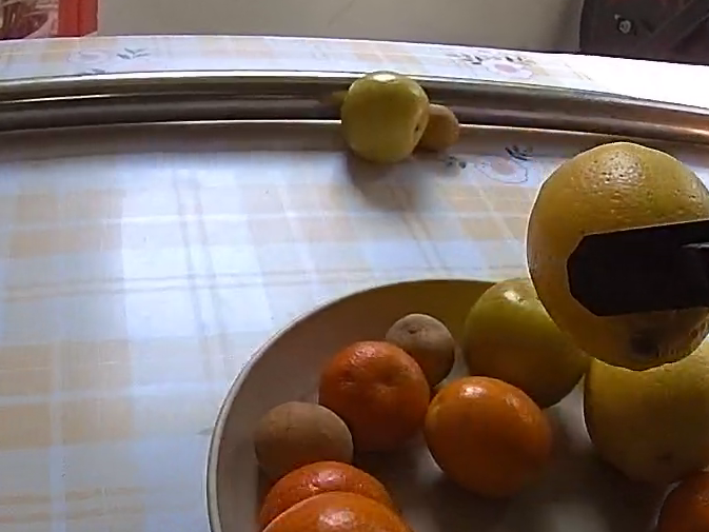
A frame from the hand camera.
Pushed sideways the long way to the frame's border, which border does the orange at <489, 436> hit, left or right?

Left

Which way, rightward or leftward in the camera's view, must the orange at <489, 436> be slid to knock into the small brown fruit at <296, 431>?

Leftward

